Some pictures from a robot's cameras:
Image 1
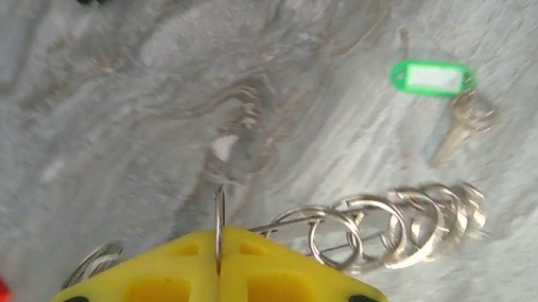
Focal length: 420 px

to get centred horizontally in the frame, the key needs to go left.
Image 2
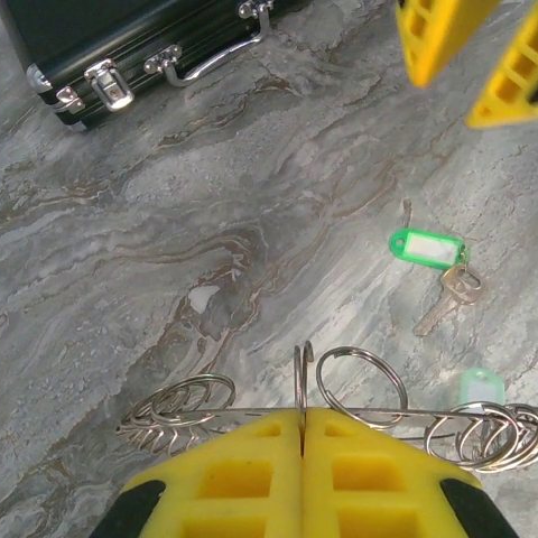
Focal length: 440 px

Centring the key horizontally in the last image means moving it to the left.
